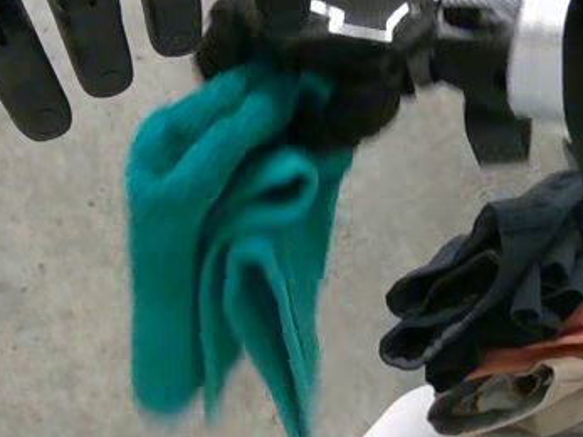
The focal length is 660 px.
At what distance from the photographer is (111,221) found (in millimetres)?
770

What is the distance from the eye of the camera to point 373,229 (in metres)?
1.080

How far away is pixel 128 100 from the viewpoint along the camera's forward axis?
0.850m

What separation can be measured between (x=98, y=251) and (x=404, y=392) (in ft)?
1.701

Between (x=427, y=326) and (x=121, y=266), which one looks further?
(x=121, y=266)

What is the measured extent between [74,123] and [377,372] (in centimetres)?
54.3

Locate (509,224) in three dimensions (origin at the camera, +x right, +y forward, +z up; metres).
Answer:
(0.173, 0.520, -0.005)

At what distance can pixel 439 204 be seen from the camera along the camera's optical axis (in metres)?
1.232

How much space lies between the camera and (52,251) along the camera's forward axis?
0.711m

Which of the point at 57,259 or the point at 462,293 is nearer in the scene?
the point at 462,293

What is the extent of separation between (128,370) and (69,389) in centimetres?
7.0

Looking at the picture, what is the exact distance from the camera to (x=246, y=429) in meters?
0.786

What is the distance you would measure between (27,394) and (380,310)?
0.554 metres

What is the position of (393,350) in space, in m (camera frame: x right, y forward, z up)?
(0.099, 0.626, -0.128)

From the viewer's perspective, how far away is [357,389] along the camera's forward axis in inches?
36.66

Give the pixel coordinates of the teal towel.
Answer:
(224, 247)

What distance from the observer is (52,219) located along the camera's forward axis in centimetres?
72.4

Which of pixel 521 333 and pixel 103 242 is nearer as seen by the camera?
pixel 521 333
